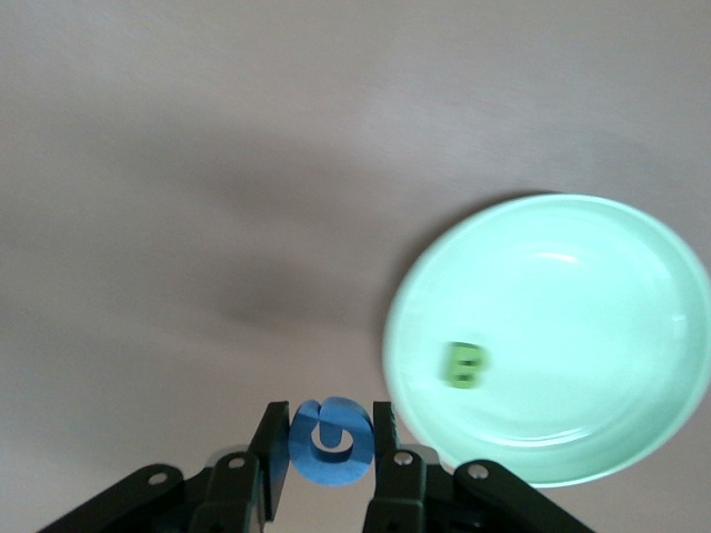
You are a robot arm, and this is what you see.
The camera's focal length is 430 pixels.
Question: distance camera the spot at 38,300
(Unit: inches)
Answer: ~12.0 inches

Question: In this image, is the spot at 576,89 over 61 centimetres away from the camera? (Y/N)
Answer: N

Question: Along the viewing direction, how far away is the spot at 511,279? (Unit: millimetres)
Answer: ~277 millimetres

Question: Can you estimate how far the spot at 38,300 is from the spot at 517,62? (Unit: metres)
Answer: ~0.357 metres

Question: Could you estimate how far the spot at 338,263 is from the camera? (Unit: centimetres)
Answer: ~28.6 centimetres

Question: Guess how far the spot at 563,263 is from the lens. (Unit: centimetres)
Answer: ~27.3 centimetres

